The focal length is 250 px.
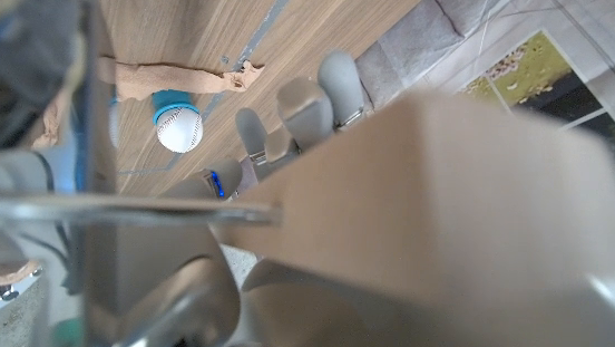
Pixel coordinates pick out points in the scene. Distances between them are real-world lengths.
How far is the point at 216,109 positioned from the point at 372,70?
1.151 feet

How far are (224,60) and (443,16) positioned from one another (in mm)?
395

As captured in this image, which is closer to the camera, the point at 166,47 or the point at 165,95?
the point at 166,47

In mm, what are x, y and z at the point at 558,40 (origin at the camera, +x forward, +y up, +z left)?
(363, 165, -339)

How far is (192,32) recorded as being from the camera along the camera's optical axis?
33.0 cm

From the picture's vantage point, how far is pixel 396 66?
1.724ft

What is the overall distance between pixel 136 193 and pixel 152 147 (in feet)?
0.940

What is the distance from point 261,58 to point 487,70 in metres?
0.374

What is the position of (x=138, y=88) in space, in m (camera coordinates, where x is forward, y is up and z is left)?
(0.376, 0.124, 0.270)

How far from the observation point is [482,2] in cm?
42.3

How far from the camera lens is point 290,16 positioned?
379mm

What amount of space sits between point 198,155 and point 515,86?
68.8 centimetres

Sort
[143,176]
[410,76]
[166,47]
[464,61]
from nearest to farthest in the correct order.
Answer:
[166,47] < [464,61] < [410,76] < [143,176]

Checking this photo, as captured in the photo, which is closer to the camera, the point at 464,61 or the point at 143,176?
the point at 464,61

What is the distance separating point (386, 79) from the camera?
540mm

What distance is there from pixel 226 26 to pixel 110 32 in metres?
0.142

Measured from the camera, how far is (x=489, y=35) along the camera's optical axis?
41.8 cm

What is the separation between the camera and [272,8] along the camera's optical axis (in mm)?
353

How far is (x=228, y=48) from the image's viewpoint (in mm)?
384

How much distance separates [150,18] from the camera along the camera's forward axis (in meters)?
0.288

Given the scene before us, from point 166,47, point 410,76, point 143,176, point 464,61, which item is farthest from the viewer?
point 143,176

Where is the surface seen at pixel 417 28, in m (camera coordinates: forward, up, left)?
(0.495, 0.257, -0.209)
